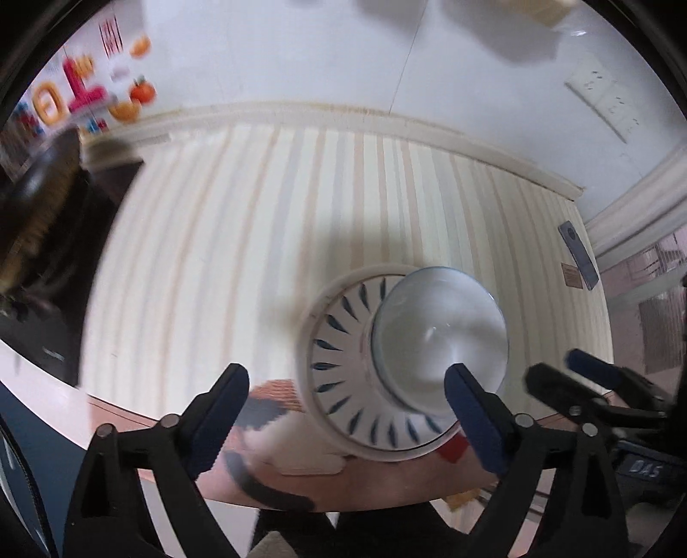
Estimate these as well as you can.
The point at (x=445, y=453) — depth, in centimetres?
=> Close to 27 cm.
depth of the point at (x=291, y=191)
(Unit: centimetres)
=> About 35 cm.
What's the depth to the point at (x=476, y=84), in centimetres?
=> Estimated at 28 cm.
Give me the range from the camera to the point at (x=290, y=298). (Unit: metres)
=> Looks like 0.30 m.
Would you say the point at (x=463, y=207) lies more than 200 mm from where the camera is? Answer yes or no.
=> yes
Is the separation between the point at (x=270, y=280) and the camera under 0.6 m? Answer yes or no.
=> yes
